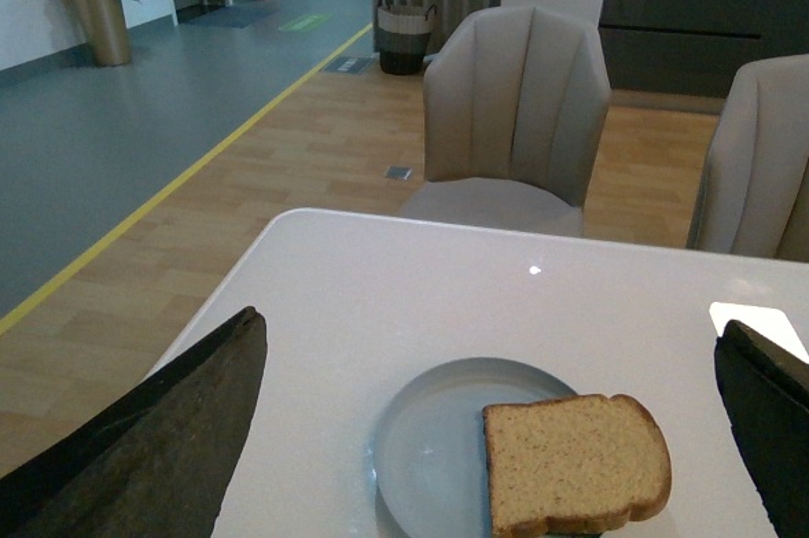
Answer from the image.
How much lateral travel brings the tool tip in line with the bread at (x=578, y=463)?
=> Laterally, the bread at (x=578, y=463) lies away from the gripper tips by 10.1 centimeters right.
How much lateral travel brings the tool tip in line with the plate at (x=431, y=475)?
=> Laterally, the plate lies away from the gripper tips by 1.4 centimeters left.
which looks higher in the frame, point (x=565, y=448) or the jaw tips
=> In the frame, the jaw tips appear higher than point (x=565, y=448).
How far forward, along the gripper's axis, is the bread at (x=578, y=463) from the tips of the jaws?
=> Looking down the gripper's axis, the fingertips are behind the bread at (x=578, y=463) by 19.4 centimeters.
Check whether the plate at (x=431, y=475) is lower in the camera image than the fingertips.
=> Yes.
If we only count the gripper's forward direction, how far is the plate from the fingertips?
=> The forward distance from the fingertips along the approach axis to the plate is 20.6 centimeters.
